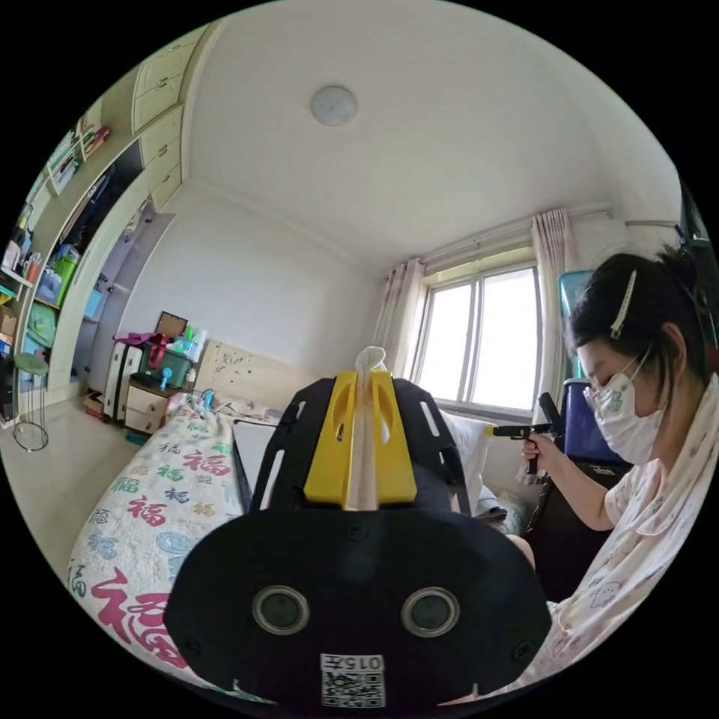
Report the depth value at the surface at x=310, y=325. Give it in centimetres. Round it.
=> 312
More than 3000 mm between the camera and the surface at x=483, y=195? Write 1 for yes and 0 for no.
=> 0
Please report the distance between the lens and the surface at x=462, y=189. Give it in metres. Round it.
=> 1.66
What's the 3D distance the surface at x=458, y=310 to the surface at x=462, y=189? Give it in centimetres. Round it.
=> 155
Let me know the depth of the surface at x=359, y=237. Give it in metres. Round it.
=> 3.00
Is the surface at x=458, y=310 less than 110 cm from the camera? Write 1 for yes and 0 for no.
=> 0
